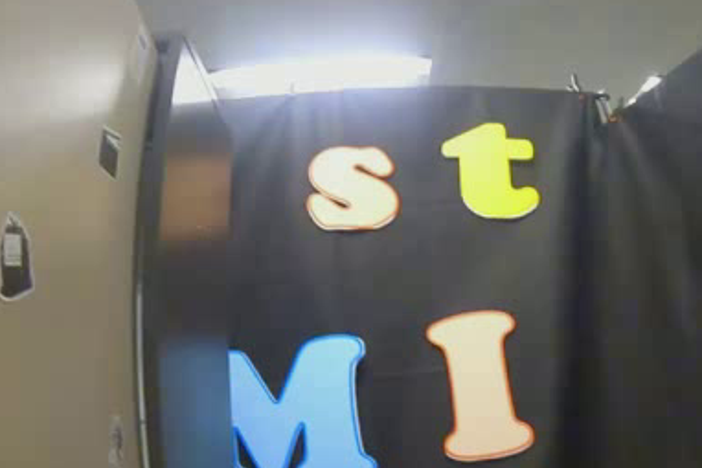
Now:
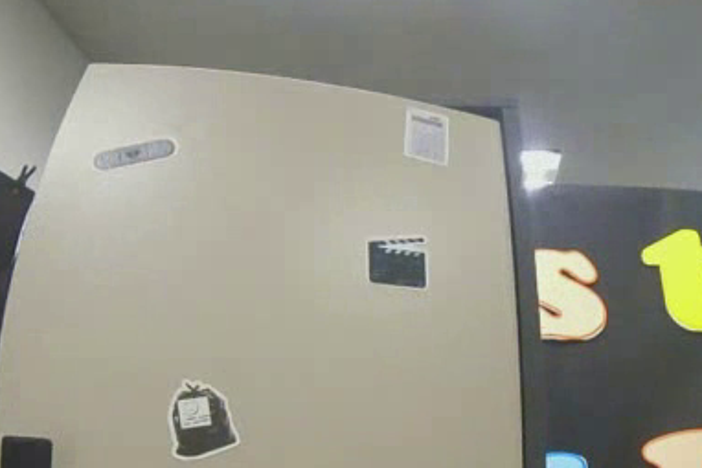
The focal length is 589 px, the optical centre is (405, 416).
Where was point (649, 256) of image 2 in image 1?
[449, 148]
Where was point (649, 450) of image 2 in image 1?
[433, 332]
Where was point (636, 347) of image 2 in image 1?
[427, 235]
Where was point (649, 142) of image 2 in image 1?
[516, 46]
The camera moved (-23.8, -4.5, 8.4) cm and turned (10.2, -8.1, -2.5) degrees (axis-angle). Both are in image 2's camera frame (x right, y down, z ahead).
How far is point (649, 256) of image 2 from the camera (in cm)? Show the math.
In image 1: (449, 148)
Lens distortion: too large to triangulate
Depth ≈ 117.4 cm
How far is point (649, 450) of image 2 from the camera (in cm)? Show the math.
In image 1: (433, 332)
Lens distortion: too large to triangulate
Depth ≈ 100.3 cm
